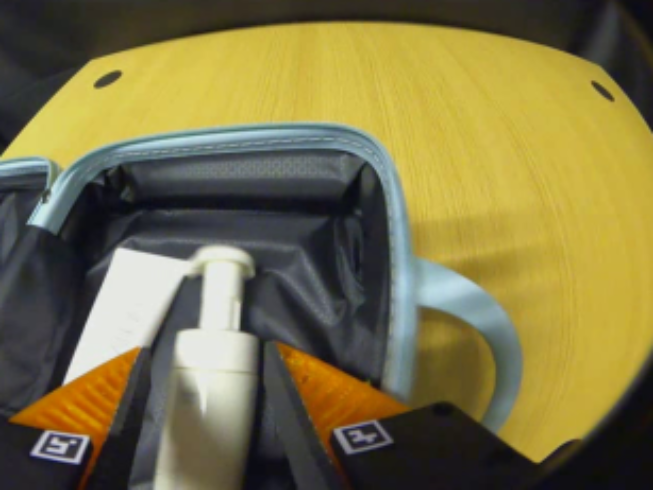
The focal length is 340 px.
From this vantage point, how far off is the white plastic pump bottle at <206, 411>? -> 12.2 centimeters
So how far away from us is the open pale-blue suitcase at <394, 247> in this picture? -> 14.9 centimeters
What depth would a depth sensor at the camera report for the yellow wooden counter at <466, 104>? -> 30.6 centimeters
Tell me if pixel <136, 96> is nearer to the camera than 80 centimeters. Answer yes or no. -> yes
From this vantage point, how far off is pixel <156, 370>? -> 16.0 centimeters
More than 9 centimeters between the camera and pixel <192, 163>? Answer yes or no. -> yes
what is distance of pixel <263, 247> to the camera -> 20.8 centimeters
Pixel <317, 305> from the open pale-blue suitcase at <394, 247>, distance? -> 6.9 centimeters
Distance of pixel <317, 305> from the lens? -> 19.4 centimeters
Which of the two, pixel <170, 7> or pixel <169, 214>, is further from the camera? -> pixel <170, 7>
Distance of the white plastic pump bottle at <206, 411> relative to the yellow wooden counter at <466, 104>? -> 37.1 centimeters
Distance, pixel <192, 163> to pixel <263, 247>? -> 7.7 centimeters
